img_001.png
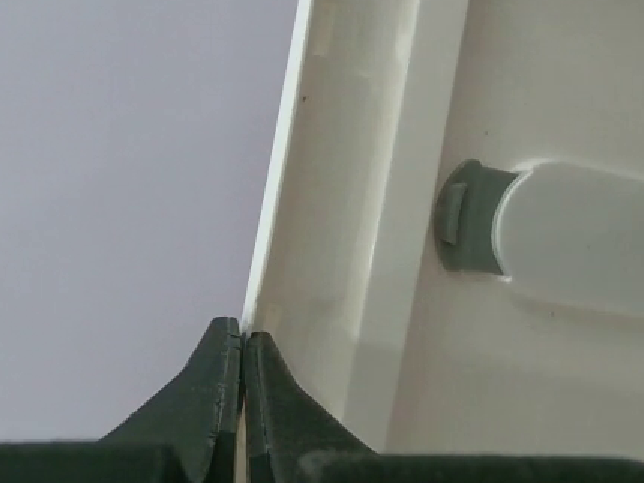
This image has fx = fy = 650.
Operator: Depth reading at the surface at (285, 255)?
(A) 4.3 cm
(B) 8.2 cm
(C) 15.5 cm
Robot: C
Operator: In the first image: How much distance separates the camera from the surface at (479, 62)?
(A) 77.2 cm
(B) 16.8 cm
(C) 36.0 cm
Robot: B
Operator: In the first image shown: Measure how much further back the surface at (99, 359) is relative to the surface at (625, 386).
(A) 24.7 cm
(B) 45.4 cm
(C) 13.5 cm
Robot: A
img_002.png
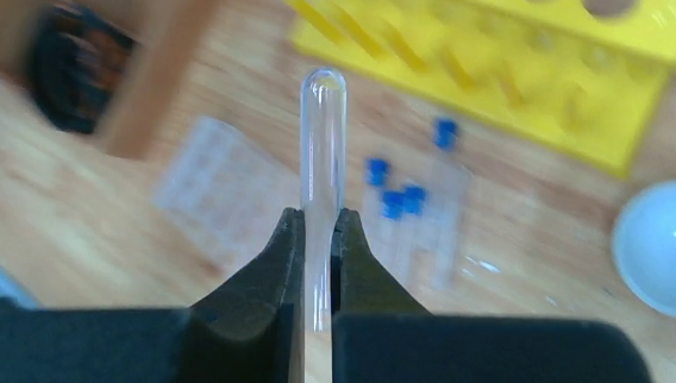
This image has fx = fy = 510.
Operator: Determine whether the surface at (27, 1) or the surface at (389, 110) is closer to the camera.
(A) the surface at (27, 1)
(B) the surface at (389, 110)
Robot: B
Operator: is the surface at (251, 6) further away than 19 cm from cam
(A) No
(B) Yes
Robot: B
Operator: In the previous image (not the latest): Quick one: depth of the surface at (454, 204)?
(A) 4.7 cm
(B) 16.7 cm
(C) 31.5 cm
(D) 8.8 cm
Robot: B
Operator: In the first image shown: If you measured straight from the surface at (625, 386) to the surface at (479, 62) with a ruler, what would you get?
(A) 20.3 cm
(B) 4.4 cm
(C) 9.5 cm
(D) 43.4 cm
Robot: C
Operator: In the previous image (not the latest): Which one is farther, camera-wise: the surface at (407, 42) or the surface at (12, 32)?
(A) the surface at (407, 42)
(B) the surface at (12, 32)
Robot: B
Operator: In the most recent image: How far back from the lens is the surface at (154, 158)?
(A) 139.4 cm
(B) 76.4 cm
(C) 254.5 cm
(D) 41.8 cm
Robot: D
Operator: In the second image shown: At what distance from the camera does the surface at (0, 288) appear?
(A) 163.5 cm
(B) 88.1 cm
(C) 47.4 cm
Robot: C
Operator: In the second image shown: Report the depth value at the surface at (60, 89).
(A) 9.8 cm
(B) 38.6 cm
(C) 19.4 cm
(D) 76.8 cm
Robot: B
